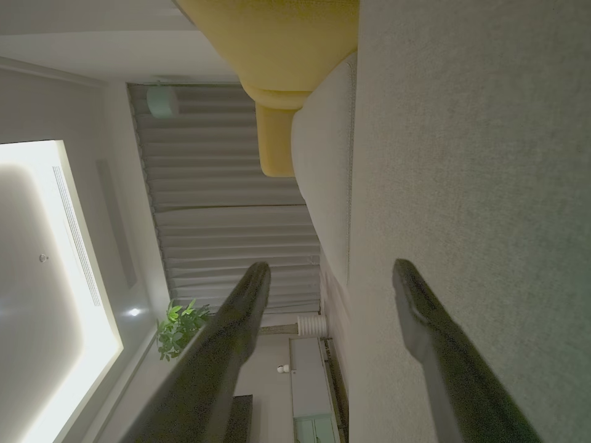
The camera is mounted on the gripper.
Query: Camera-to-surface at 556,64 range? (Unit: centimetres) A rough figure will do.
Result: Depth: 10cm.
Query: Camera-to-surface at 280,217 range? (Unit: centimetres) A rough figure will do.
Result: Maybe 412cm.
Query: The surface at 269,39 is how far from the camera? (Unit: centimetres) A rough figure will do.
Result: Looks like 65cm.
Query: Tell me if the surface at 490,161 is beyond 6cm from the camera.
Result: yes
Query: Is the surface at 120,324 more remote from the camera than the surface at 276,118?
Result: yes
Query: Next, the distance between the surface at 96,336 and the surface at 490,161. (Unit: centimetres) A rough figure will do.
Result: Looks like 405cm.
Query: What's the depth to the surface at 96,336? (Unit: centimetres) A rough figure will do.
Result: Close to 330cm.
